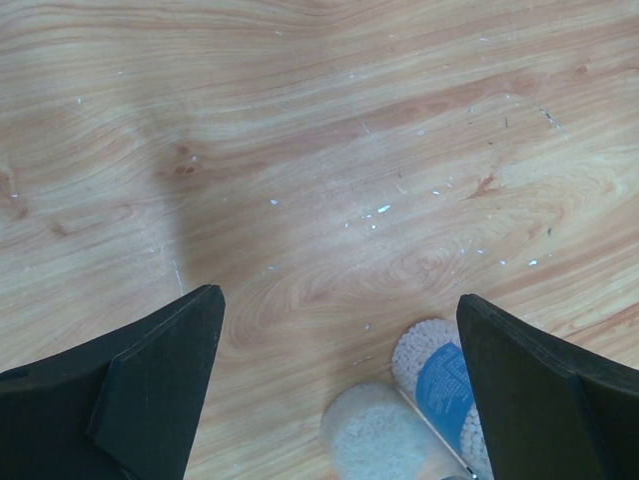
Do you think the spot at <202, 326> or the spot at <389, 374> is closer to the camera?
The closer one is the spot at <202, 326>.
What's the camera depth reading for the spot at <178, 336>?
It's about 11.3 centimetres away.
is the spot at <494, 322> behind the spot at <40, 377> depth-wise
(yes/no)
yes
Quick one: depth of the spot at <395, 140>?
27.2 centimetres or so.
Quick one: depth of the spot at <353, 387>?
Looks like 28.8 centimetres.
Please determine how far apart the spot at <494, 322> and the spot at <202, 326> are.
Roughly 8.4 centimetres.
